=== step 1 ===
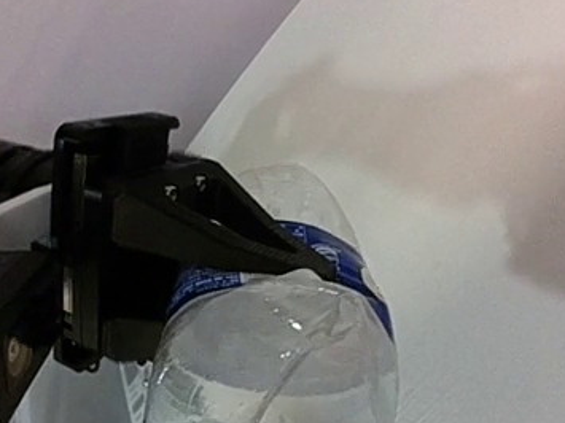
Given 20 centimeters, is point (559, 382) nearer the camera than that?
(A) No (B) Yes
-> (A) No
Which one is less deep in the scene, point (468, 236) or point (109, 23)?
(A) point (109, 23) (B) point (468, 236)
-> (B) point (468, 236)
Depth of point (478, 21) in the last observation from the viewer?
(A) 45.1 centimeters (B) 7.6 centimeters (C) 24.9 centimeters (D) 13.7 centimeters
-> (A) 45.1 centimeters
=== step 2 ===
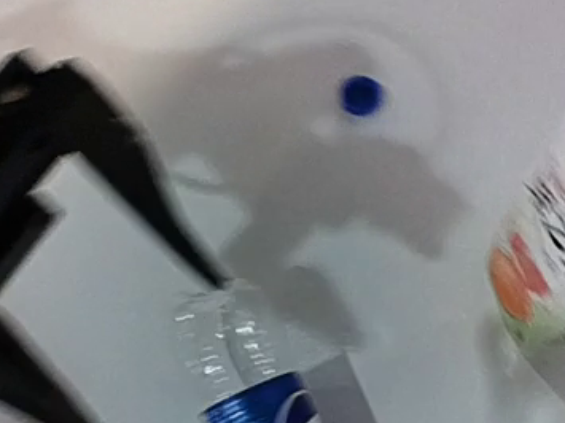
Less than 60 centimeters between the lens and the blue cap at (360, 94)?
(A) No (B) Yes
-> (B) Yes
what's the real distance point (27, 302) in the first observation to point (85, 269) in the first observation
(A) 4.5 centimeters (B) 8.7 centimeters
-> (A) 4.5 centimeters
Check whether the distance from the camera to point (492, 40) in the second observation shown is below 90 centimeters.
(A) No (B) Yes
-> (B) Yes
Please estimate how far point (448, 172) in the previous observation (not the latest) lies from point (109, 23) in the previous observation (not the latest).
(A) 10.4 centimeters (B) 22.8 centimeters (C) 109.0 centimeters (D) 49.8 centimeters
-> (D) 49.8 centimeters
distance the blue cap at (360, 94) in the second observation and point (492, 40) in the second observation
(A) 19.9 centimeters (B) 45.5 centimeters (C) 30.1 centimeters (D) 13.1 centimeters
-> (D) 13.1 centimeters
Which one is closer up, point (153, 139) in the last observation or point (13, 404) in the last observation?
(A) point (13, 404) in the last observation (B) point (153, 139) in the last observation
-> (A) point (13, 404) in the last observation
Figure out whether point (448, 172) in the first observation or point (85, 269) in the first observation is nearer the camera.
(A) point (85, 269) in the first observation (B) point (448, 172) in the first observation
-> (A) point (85, 269) in the first observation
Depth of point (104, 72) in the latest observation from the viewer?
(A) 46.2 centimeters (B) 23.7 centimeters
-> (A) 46.2 centimeters
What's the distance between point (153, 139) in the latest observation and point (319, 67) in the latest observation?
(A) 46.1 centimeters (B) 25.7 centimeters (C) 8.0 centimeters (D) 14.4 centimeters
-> (D) 14.4 centimeters
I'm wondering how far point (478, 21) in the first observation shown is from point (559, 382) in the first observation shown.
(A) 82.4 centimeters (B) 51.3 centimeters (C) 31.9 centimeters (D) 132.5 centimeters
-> (C) 31.9 centimeters
